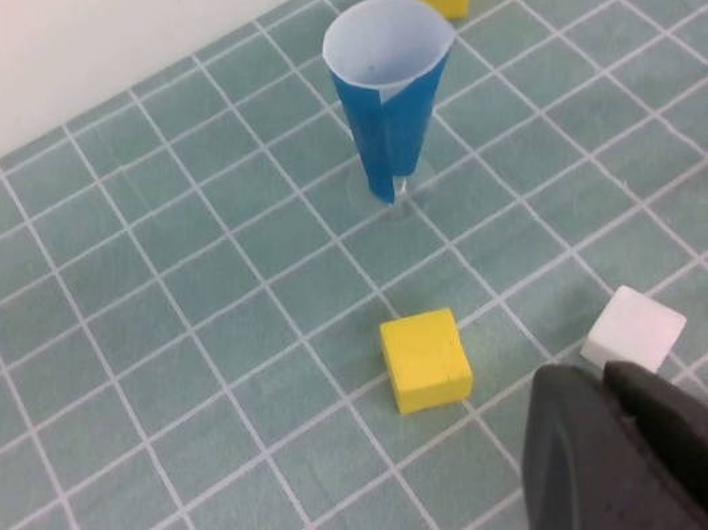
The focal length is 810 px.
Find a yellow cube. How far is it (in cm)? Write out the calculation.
Position in the image: (424, 361)
Endpoints: (415, 315), (438, 405)
Size in the image = sqrt((438 - 415)^2 + (405 - 315)^2) = 93 px
Real size: about 4.7 cm
Distance = focal length * real size / size in the image = 810 * 4.7 / 93 = 40.9 cm
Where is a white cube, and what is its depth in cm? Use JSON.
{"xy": [635, 331], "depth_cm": 39.6}
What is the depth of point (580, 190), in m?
0.47
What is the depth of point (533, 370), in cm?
42.4
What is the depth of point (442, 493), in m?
0.40
